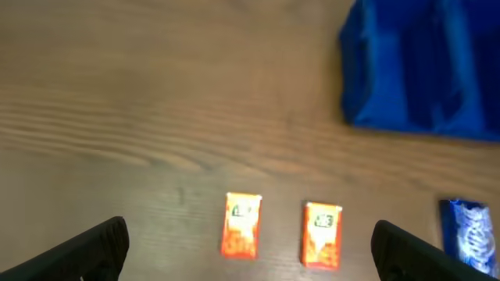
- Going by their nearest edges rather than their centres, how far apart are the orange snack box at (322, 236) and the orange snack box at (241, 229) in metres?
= 0.046
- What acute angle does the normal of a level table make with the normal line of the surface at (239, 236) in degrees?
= 4
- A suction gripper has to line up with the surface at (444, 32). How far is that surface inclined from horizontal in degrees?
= 87
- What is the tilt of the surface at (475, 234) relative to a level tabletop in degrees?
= 1
